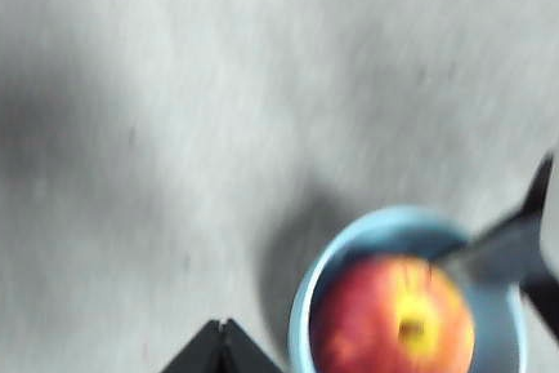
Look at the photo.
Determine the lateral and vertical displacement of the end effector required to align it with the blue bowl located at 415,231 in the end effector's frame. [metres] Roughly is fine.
Right by 0.10 m; down by 0.04 m

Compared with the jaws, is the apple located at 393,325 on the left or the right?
Right

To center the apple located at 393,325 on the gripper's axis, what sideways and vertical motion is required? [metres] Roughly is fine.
Right by 0.08 m; down by 0.07 m

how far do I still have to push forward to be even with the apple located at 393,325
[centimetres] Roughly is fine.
12 cm

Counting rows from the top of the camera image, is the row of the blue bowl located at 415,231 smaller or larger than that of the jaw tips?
Smaller

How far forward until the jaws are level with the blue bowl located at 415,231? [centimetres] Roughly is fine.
16 cm

